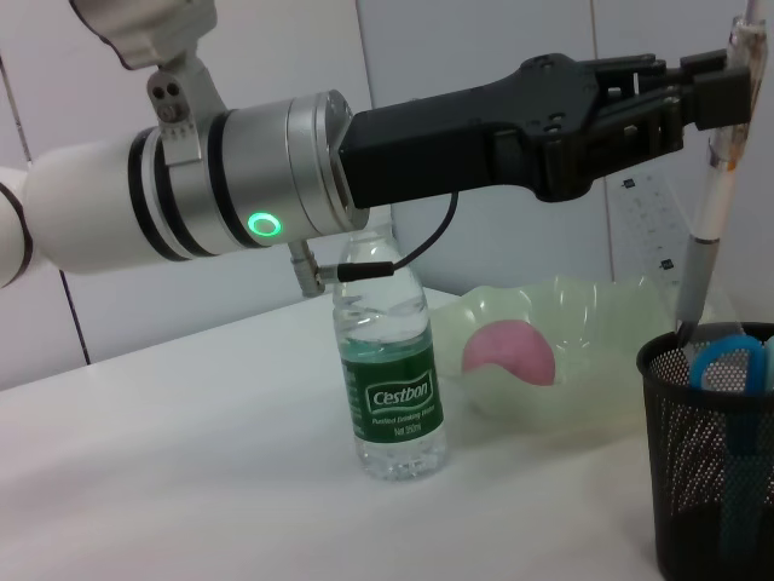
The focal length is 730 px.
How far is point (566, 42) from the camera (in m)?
0.622
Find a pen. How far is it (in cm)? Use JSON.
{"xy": [714, 182], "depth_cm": 31.4}
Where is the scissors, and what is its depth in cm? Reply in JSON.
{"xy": [729, 363], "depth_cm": 30.1}
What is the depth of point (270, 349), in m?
0.764
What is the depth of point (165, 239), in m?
0.338
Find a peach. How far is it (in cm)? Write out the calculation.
Pixel: (512, 351)
Edge pixels: (468, 340), (552, 357)
Size in the image = sqrt((552 - 468)**2 + (357 - 340)**2) = 86 px
Actual size ~ 6.1 cm
Distance from the camera = focal length * actual size / size in the image = 730 * 6.1 / 86 = 51.8 cm
